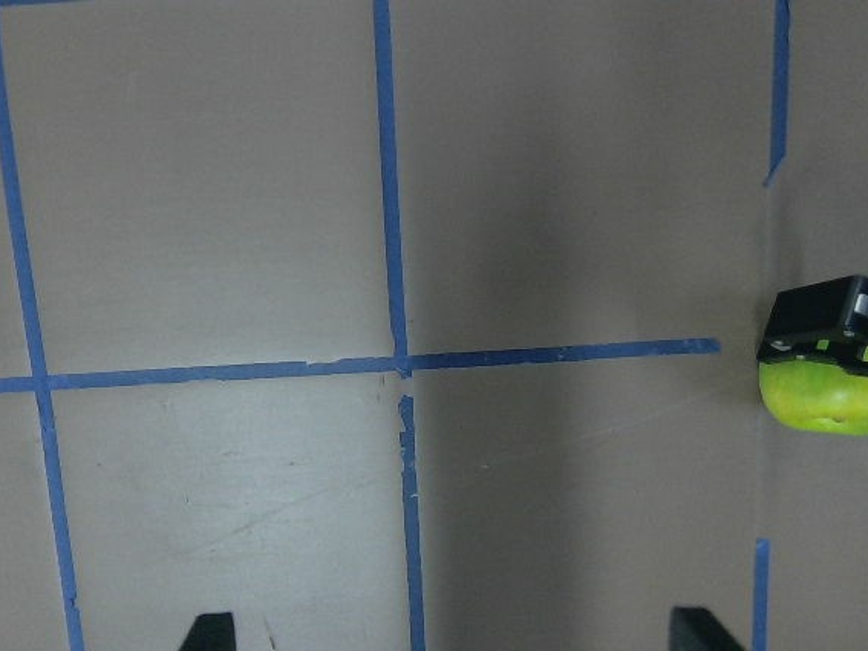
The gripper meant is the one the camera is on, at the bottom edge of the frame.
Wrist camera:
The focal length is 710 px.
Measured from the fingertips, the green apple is 13 in away.
